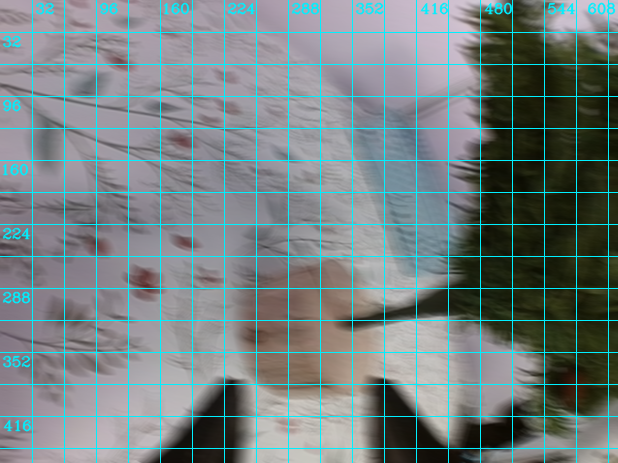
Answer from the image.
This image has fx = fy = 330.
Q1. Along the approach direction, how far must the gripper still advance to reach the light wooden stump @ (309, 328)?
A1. 0.073m

